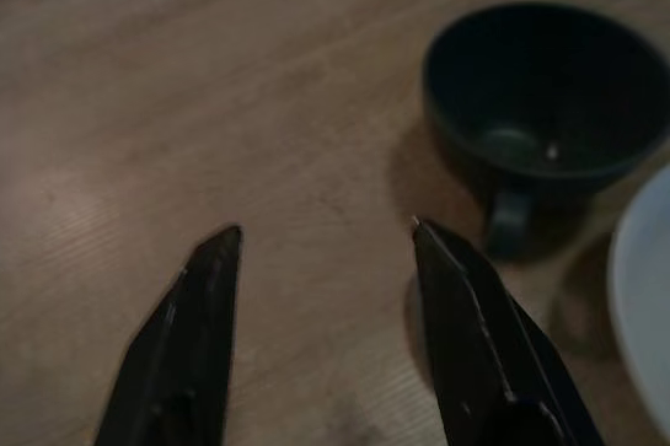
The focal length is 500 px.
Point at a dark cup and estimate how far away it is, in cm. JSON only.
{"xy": [520, 129], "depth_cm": 26.4}
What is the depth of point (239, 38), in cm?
34.4
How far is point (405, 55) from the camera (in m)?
0.318
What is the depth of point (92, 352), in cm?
24.0
